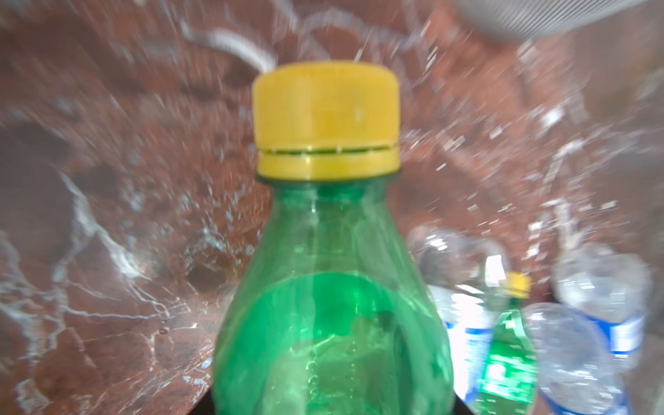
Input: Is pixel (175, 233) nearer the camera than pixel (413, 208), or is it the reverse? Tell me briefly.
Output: Pixel (175, 233) is closer.
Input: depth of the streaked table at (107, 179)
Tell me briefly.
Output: 11.2 centimeters.
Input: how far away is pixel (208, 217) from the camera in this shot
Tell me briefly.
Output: The depth is 12.9 centimeters.
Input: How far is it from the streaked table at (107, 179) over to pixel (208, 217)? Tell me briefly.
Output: Around 4.7 centimeters.
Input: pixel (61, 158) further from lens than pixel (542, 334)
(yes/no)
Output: No
